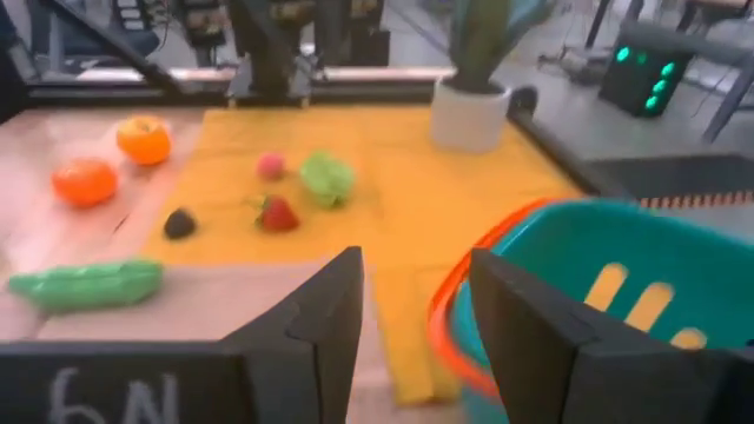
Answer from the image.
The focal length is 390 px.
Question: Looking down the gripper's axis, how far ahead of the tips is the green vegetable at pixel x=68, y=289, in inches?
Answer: About 5.2 inches.

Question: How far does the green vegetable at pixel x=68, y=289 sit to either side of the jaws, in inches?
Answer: 8.7 inches to the left or so.

